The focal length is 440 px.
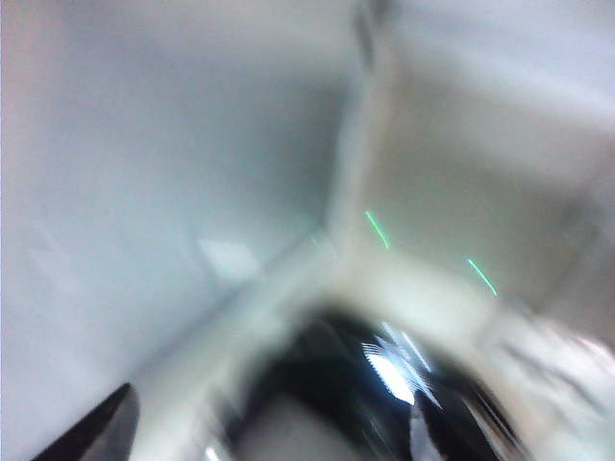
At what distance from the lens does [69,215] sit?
0.29 m

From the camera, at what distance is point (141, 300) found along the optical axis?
0.31 meters

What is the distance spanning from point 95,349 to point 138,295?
0.05 metres

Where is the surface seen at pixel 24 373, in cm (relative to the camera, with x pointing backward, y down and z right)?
(-30.9, 10.2, -20.4)

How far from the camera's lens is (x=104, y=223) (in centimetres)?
29.4

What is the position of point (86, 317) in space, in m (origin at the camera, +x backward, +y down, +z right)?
(-0.304, 0.061, -0.157)

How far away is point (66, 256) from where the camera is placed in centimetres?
29.6

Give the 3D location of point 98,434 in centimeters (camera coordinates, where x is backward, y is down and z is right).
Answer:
(-7.7, 3.6, -3.8)

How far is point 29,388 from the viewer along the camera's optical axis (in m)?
0.31

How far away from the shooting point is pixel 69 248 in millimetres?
295

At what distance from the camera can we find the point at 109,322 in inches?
12.04

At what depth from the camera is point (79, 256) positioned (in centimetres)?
29.7

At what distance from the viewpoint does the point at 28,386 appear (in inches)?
12.21
